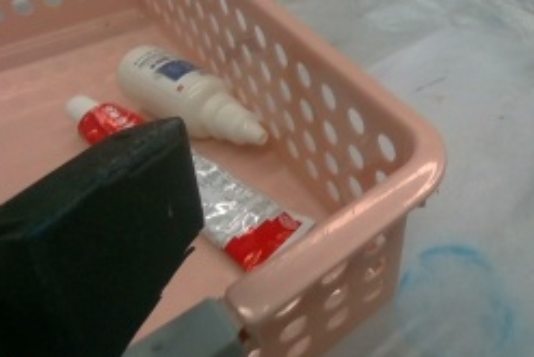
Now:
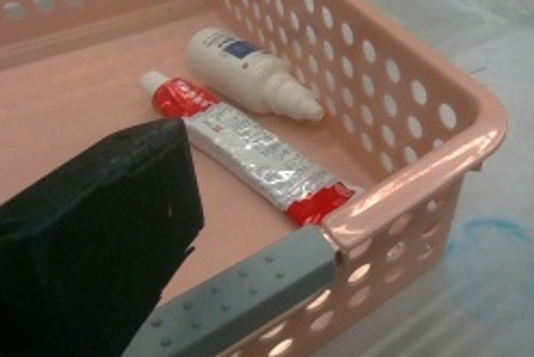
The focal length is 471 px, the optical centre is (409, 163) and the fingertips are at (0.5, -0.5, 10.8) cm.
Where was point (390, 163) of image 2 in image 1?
[336, 193]
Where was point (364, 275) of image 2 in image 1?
[299, 328]
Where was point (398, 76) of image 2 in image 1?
[335, 103]
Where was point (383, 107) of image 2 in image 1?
[324, 134]
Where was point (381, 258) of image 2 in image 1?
[318, 308]
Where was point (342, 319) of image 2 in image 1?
out of view
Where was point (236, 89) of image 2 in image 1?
[172, 114]
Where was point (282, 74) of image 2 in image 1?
[221, 96]
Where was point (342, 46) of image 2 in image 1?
[278, 68]
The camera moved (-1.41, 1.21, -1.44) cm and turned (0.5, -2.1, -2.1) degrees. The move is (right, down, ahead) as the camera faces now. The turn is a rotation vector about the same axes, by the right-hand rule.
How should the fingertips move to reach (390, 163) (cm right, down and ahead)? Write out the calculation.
Match in image 1: (336, 193)
Lens distortion: small
With the camera's turn undone = (336, 193) rotated by (-0.5, 2.1, 2.1) degrees = (352, 195)
Shift in x = 352 − 390 = -38 px
Pixels from centre = 352 − 409 = -57 px
Depth = (focal length × move right − pixels from centre × move ahead) ÷ shift = (471 × (-1.41) − (-57) × (-1.44)) ÷ (-38) = (-664.11 − 82.08) ÷ (-38) = -746.19 ÷ (-38) = 19.6 cm
Right of the camera = (x − centre x) × depth ÷ focal length = (390 − 409) × 19.6 ÷ 471 = -0.8 cm
Down from the camera = (y − centre y) × depth ÷ focal length = (163 − 163) × 19.6 ÷ 471 = 0.0 cm
From the fingertips = (right, down, depth) − fingertips = (-0.8, 0.0, 19.6) − (0.5, -0.5, 10.8) = (-1.3, 0.5, 8.8) cm
Between the fingers? no
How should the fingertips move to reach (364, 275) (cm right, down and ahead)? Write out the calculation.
Match in image 1: (299, 328)
Lens distortion: small
With the camera's turn undone = (299, 328) rotated by (-0.5, 2.1, 2.1) degrees = (311, 327)
Shift in x = 311 − 364 = -53 px
Pixels from centre = 311 − 409 = -98 px
Depth = (focal length × move right − pixels from centre × move ahead) ÷ shift = (471 × (-1.41) − (-98) × (-1.44)) ÷ (-53) = (-664.11 − 141.12) ÷ (-53) = -805.23 ÷ (-53) = 15.2 cm
Right of the camera = (x − centre x) × depth ÷ focal length = (364 − 409) × 15.2 ÷ 471 = -1.5 cm
Down from the camera = (y − centre y) × depth ÷ focal length = (275 − 163) × 15.2 ÷ 471 = 3.6 cm
From the fingertips = (right, down, depth) − fingertips = (-1.5, 3.6, 15.2) − (0.5, -0.5, 10.8) = (-2.0, 4.1, 4.4) cm
Between the fingers? no
